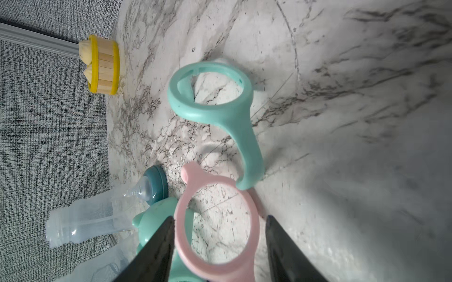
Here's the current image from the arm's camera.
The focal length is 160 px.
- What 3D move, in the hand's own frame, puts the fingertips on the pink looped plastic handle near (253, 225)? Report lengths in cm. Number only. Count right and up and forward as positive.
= [2.6, -2.9, 2.3]
